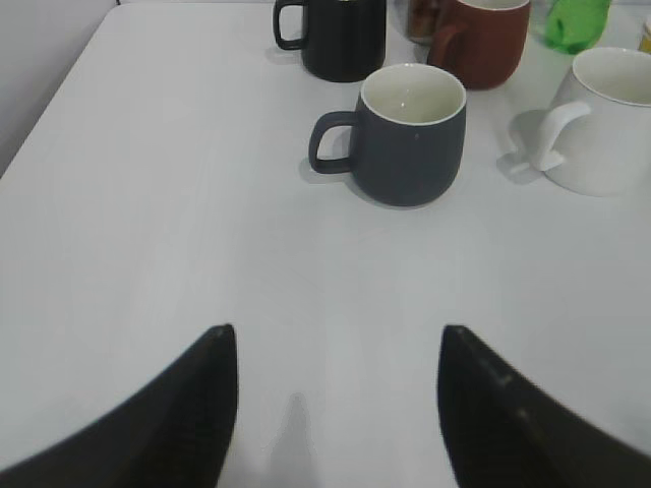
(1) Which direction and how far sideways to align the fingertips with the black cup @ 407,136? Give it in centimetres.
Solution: right 5 centimetres
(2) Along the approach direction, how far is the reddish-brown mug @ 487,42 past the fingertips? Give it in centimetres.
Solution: ~40 centimetres
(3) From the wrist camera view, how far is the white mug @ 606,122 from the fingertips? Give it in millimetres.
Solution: ~335 millimetres
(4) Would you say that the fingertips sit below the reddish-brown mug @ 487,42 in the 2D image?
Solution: yes
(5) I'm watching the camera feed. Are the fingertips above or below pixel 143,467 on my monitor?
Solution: above
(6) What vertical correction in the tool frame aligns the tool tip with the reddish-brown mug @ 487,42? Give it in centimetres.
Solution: up 7 centimetres
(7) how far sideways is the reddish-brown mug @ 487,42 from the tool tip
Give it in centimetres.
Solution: right 15 centimetres
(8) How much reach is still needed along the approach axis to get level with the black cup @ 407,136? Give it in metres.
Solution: ~0.25 metres
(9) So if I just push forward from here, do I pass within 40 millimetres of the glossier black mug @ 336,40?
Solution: no
